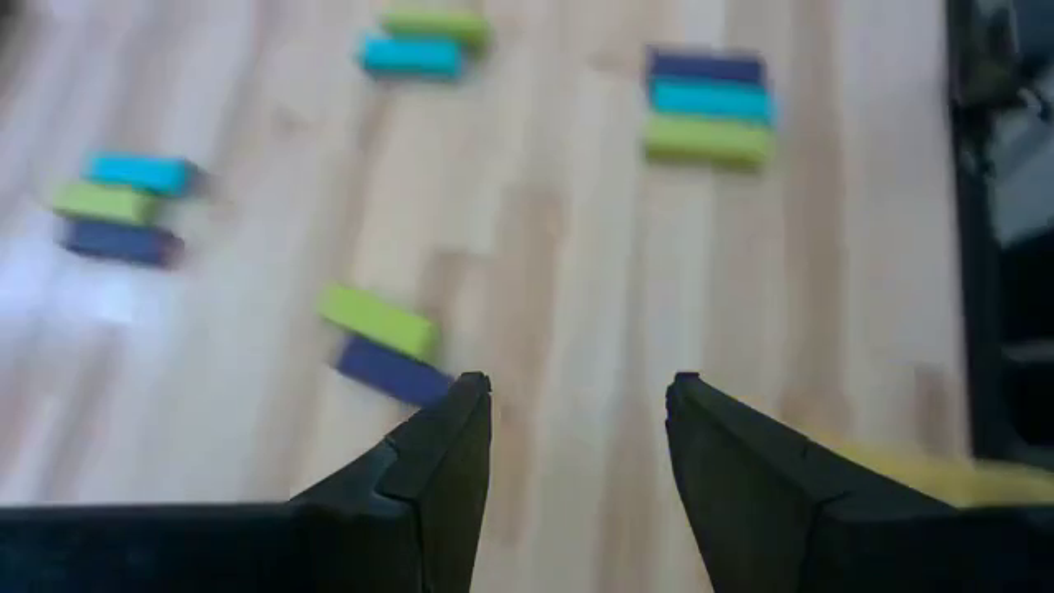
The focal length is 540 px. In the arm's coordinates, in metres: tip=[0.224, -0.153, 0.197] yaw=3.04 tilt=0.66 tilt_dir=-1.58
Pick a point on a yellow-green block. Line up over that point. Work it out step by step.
Yellow-green block: pixel (397, 328)
Going straight down, the gripper lands at: (576, 443)
Gap right in the picture ≈ -0.107 m
Gap up in the picture ≈ 0.067 m
Picture right, in the arm's axes = (cos(yaw), sin(yaw)) = (cos(3.04), sin(3.04)) = (-0.995, 0.101)
Picture up, in the arm's axes = (-sin(yaw), cos(yaw)) = (-0.101, -0.995)
Move = gap right × picture right + gap up × picture up = -0.107 × (-0.995, 0.101) + 0.067 × (-0.101, -0.995) = (0.100, -0.077) m
Goal = tip + move = (0.224, -0.153) + (0.100, -0.077) = (0.324, -0.230) m
Length of the move = √(0.100² + (-0.077)²) = 0.126 m
Lined up to begin with (within 0.02 m)? 0.126 ≥ 0.02, so no
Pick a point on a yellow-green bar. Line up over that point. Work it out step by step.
Yellow-green bar: pixel (682, 139)
Going straight down, the gripper lands at: (576, 443)
Gap right in the picture ≈ 0.072 m
Gap up in the picture ≈ 0.184 m
Picture right, in the arm's axes = (cos(yaw), sin(yaw)) = (cos(3.04), sin(3.04)) = (-0.995, 0.101)
Picture up, in the arm's axes = (-sin(yaw), cos(yaw)) = (-0.101, -0.995)
Move = gap right × picture right + gap up × picture up = 0.072 × (-0.995, 0.101) + 0.184 × (-0.101, -0.995) = (-0.090, -0.176) m
Goal = tip + move = (0.224, -0.153) + (-0.090, -0.176) = (0.134, -0.329) m
Length of the move = √((-0.090)² + (-0.176)²) = 0.198 m
Lined up to begin with (within 0.02 m)? 0.198 ≥ 0.02, so no
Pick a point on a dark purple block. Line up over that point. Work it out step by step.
Dark purple block: pixel (374, 364)
Going straight down, the gripper lands at: (576, 443)
Gap right in the picture ≈ -0.120 m
Gap up in the picture ≈ 0.045 m
Picture right, in the arm's axes = (cos(yaw), sin(yaw)) = (cos(3.04), sin(3.04)) = (-0.995, 0.101)
Picture up, in the arm's axes = (-sin(yaw), cos(yaw)) = (-0.101, -0.995)
Move = gap right × picture right + gap up × picture up = -0.120 × (-0.995, 0.101) + 0.045 × (-0.101, -0.995) = (0.115, -0.057) m
Goal = tip + move = (0.224, -0.153) + (0.115, -0.057) = (0.339, -0.210) m
Length of the move = √(0.115² + (-0.057)²) = 0.128 m
Lined up to begin with (within 0.02 m)? 0.128 ≥ 0.02, so no
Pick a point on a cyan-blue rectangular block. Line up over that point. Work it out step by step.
Cyan-blue rectangular block: pixel (155, 173)
Going straight down, the gripper lands at: (576, 443)
Gap right in the picture ≈ -0.291 m
Gap up in the picture ≈ 0.184 m
Picture right, in the arm's axes = (cos(yaw), sin(yaw)) = (cos(3.04), sin(3.04)) = (-0.995, 0.101)
Picture up, in the arm's axes = (-sin(yaw), cos(yaw)) = (-0.101, -0.995)
Move = gap right × picture right + gap up × picture up = -0.291 × (-0.995, 0.101) + 0.184 × (-0.101, -0.995) = (0.271, -0.212) m
Goal = tip + move = (0.224, -0.153) + (0.271, -0.212) = (0.495, -0.365) m
Length of the move = √(0.271² + (-0.212)²) = 0.344 m
Lined up to begin with (within 0.02 m)? 0.344 ≥ 0.02, so no
